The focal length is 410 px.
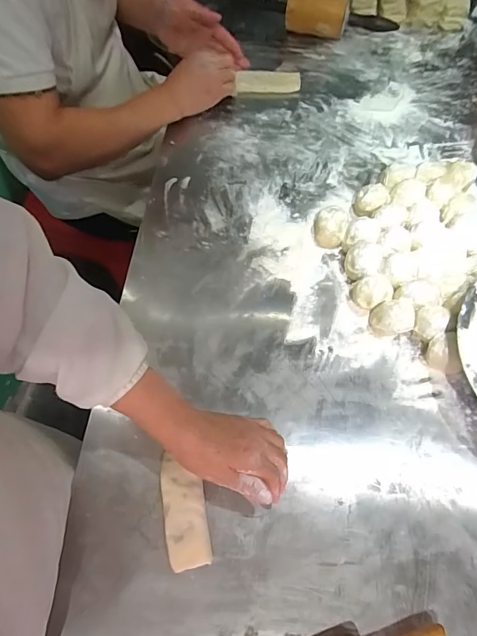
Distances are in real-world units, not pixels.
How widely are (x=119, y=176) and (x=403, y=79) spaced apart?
2.034ft

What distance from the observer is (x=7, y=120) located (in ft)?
2.083

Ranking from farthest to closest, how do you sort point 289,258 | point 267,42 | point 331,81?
point 267,42 → point 331,81 → point 289,258

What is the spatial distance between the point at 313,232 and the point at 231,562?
0.488 meters

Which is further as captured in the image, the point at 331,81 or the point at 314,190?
the point at 331,81

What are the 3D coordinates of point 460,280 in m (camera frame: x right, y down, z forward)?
(0.315, -0.052, 0.571)

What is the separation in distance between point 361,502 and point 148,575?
26.8 centimetres

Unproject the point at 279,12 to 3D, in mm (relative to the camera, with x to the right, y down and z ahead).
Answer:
(89, -640, 909)

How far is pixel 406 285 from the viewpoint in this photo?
1.867 ft

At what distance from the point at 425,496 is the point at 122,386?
38.5 centimetres

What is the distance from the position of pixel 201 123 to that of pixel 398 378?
1.945 feet

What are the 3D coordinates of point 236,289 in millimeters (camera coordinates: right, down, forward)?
(-2, -41, 631)

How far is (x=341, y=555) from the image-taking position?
0.459 meters

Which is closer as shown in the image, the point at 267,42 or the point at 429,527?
the point at 429,527

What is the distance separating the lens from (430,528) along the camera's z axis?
464 mm

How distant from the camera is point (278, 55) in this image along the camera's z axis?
2.947 ft

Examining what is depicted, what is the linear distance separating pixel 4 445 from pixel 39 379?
0.074 metres

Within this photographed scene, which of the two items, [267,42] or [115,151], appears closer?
[115,151]

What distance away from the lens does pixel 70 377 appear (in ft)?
1.235

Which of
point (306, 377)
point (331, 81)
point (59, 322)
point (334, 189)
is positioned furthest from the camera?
point (331, 81)

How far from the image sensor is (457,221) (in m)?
0.620

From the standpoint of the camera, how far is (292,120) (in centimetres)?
80.0

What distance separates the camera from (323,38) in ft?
2.982
